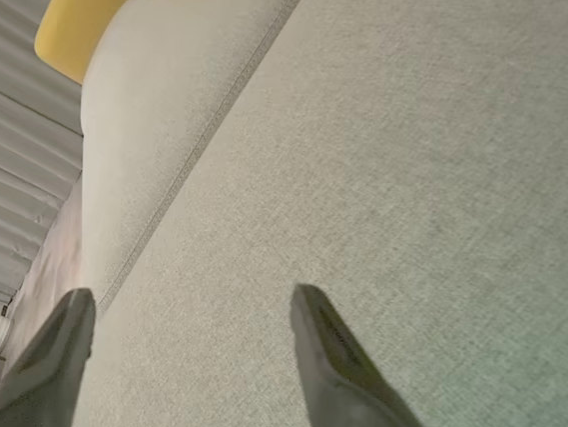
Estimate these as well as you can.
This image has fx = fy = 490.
What's the straight distance from point column 549, row 139 over to point column 46, row 359 (cm)? Tell me briefly. Answer: Somewhere around 15.7 centimetres.
Estimate the true distance between point column 418, row 163 and point column 244, row 392. Give it in cm. Tell me briefly. Answer: Somewhere around 11.7 centimetres.
Tell me the distance between the camera and point column 549, row 139. Give it in cm. Tell me briefly. Answer: About 16.9 centimetres from the camera.
